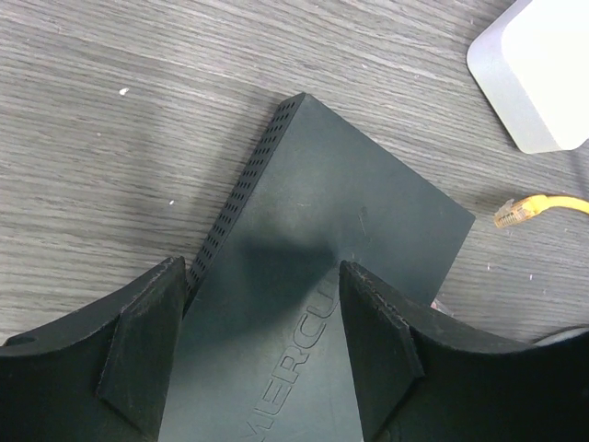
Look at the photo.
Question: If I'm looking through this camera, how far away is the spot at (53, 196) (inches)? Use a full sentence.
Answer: The camera sees the spot at (53, 196) at a depth of 5.5 inches.

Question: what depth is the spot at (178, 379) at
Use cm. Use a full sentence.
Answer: The depth of the spot at (178, 379) is 14.3 centimetres.

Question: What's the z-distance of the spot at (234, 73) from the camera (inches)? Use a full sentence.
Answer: Relative to the camera, the spot at (234, 73) sits at a depth of 6.3 inches.

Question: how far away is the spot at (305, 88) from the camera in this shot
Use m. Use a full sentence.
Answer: The camera sees the spot at (305, 88) at a depth of 0.171 metres.

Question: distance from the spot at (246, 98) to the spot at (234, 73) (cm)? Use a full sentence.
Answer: distance from the spot at (246, 98) to the spot at (234, 73) is roughly 1.1 centimetres

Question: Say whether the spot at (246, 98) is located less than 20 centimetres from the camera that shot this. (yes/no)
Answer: Yes

